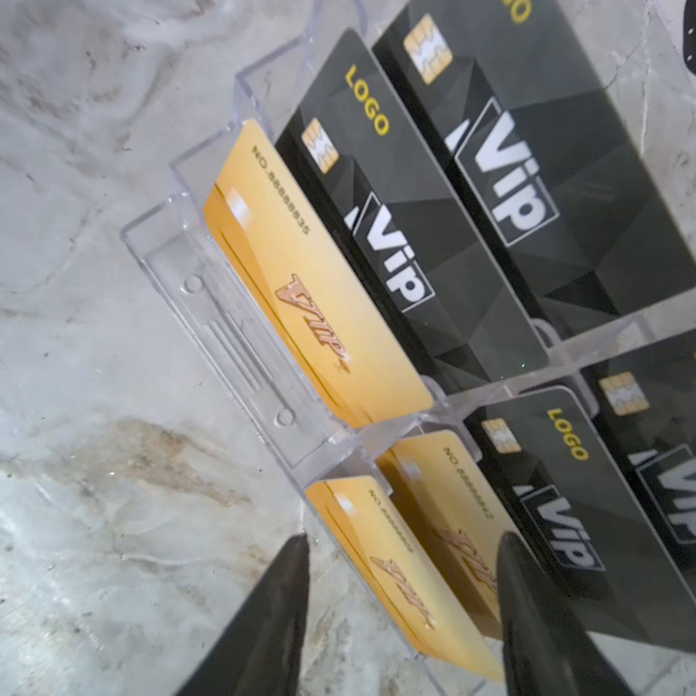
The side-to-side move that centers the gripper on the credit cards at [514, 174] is 2.8 centimetres to the right.
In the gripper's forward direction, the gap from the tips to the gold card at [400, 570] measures 3.2 centimetres.
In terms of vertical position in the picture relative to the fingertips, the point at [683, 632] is further down.
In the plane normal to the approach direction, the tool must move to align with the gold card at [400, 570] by 0.0 centimetres to the left and 5.2 centimetres down.
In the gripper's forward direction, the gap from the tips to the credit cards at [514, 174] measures 4.3 centimetres.
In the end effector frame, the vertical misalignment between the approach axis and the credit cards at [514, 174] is 7.1 centimetres up.
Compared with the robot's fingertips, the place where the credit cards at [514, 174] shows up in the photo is higher.
